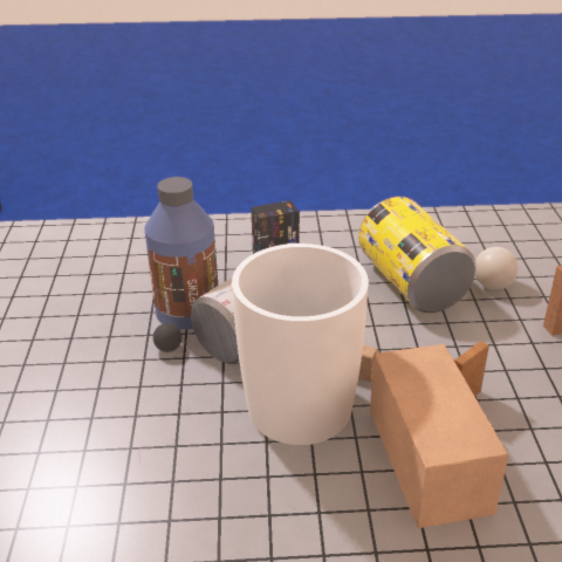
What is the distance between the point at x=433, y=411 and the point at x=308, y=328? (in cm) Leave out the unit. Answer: 11
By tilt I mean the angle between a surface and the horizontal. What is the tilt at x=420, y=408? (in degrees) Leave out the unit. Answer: 0
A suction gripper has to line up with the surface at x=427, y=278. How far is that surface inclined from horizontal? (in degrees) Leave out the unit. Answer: 90
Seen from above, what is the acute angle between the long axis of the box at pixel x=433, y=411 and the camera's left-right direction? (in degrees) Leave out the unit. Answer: 79
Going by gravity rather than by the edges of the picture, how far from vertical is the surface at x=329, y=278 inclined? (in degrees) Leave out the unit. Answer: 1
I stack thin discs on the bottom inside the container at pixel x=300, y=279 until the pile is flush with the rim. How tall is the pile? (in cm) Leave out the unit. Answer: 12
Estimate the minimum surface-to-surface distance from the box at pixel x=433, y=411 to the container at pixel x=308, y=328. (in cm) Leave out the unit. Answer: 1
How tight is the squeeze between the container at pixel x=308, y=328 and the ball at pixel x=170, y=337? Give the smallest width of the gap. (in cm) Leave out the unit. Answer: 8
